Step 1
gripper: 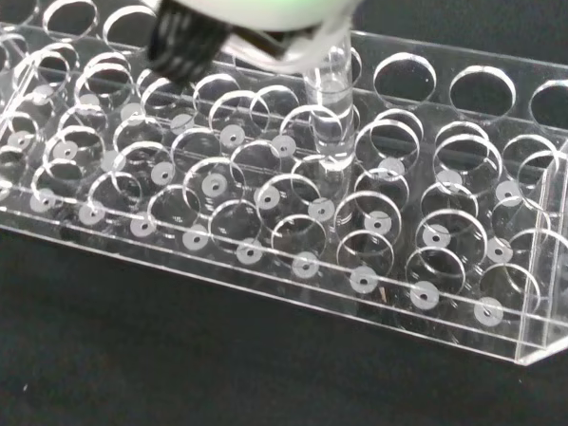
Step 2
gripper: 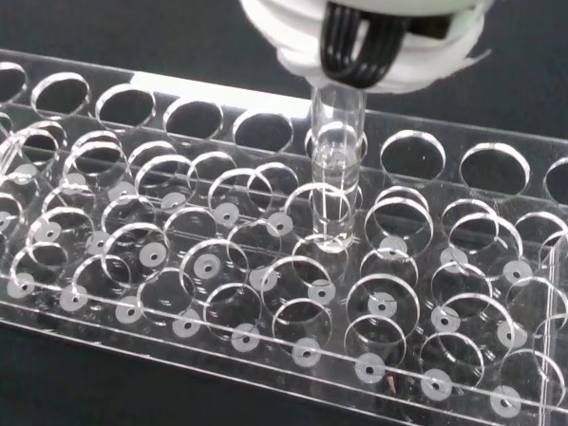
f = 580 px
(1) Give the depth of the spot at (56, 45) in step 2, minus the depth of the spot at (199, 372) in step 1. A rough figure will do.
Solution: 8 cm
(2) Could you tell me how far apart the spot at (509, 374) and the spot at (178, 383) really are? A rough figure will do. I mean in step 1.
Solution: 12 cm
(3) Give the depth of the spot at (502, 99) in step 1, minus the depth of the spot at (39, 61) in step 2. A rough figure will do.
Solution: 5 cm
